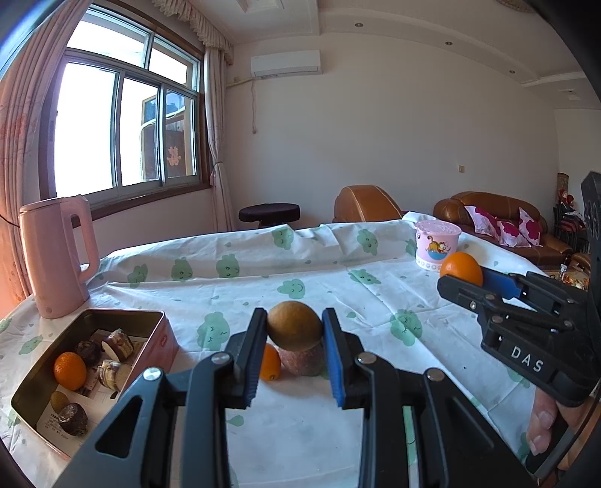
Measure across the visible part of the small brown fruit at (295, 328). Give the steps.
True span ≈ 2.6 cm
Edge pixels: (295, 300), (295, 351)
Span in pixels = 351 - 300 = 51 px
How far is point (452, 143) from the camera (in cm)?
201.9
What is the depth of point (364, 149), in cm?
223.2
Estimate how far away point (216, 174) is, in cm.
216.3
